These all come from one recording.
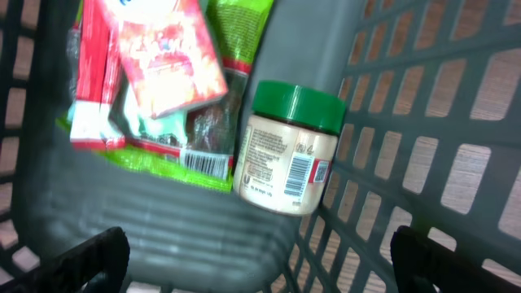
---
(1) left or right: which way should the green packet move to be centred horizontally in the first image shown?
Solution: Right.
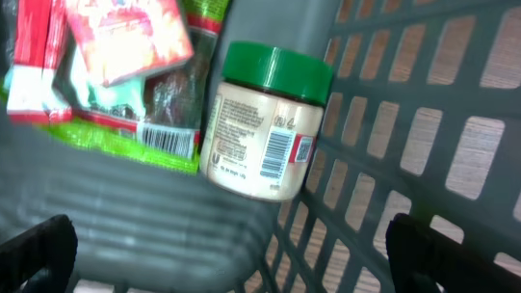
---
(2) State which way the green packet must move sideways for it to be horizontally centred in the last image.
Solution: Right.
